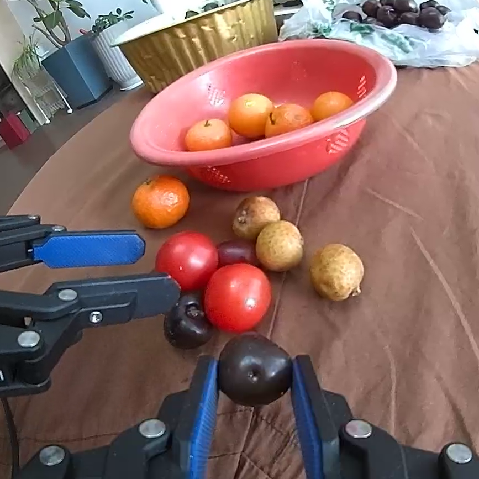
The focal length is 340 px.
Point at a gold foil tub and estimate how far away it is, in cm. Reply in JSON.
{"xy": [167, 52], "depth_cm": 32.2}
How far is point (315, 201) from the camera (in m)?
0.209
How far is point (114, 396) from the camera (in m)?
0.166
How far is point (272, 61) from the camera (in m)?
0.266
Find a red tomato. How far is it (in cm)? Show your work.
Position in the image: (238, 291)
Opposite edges: (224, 330), (250, 265)
Apparent size = sqrt((250 - 224)**2 + (330 - 265)**2) = 70 px
True size ~ 3.2 cm
Distance = focal length * true size / apparent size = 340 * 3.2 / 70 = 15.5 cm
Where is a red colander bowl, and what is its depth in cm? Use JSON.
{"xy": [290, 72], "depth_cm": 27.0}
